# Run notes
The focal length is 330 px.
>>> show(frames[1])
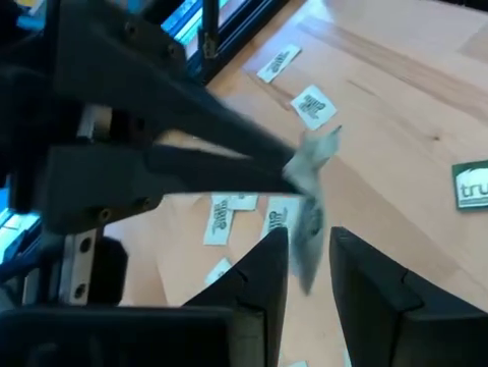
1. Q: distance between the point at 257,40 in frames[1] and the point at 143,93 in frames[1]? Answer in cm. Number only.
45.6
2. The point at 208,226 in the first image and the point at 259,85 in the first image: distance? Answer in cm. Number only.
20.8
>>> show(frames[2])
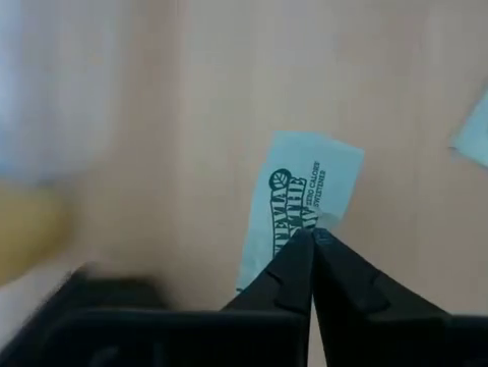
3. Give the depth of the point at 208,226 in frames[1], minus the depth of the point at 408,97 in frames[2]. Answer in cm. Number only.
21.3
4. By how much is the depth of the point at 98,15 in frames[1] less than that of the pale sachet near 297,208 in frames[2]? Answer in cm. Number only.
2.7
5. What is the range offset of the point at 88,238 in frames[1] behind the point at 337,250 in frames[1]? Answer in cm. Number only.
5.3
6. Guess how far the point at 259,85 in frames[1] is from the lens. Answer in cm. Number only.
45.3
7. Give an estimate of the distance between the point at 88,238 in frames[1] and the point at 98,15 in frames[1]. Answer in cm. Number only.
8.6
